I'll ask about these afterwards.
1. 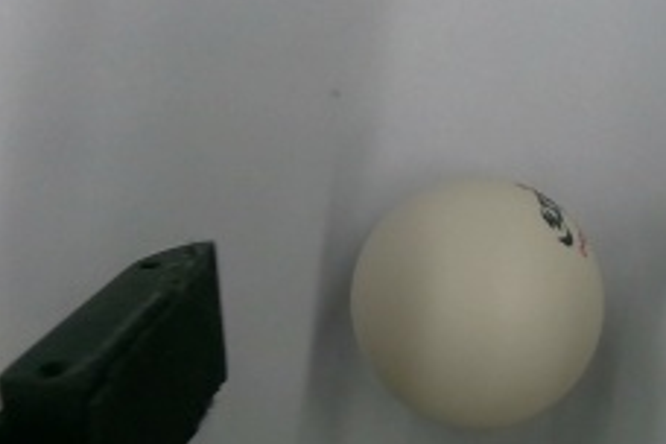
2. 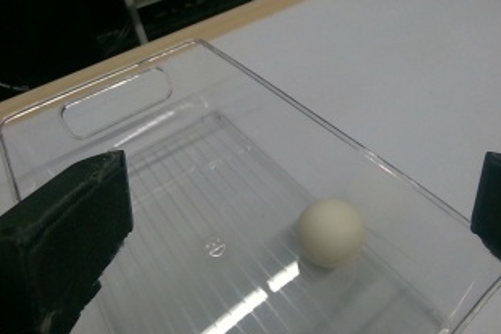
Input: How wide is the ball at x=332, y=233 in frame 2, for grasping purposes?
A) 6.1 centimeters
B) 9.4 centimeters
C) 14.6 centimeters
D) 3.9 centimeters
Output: D
